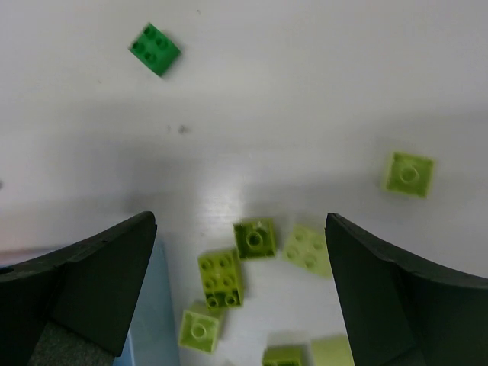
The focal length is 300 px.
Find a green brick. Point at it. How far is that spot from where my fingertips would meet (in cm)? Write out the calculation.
Where the fingertips would meet: pixel (238, 219), depth ≈ 14.9 cm
Green brick: pixel (409, 173), depth ≈ 22.9 cm
Forward = object depth − fingertip depth = 22.9 − 14.9 = 8.0 cm
Right of the fingertips ≈ 12.7 cm
Down from the fingertips ≈ -2.5 cm
Straight-line distance = √(forward² + right² + down²) = √(8.0² + 12.7² + (-2.5)²) = 15.2 cm
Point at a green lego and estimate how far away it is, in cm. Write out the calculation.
Location: (153, 47)
Opposite edges: (144, 63), (166, 36)
Span in pixels = √((166 − 144)² + (63 − 36)²) = 35 px
Actual span ≈ 3.1 cm
Distance = focal length × actual span ÷ span in pixels = 300 × 3.1 ÷ 35 = 26.6 cm
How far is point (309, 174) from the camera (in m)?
0.263
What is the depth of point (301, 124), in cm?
26.5
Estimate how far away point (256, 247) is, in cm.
24.8
